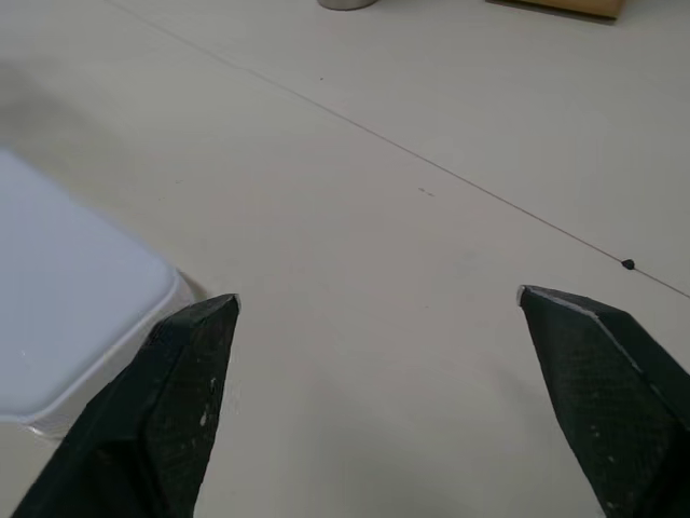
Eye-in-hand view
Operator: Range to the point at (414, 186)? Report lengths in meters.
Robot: 0.255 m
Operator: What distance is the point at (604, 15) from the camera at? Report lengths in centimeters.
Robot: 37.8 cm
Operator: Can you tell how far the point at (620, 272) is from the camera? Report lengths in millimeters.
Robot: 199 mm
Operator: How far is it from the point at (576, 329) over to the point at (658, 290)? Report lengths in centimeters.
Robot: 15.1 cm
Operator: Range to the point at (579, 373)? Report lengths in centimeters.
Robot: 7.7 cm
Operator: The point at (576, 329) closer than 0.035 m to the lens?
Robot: No
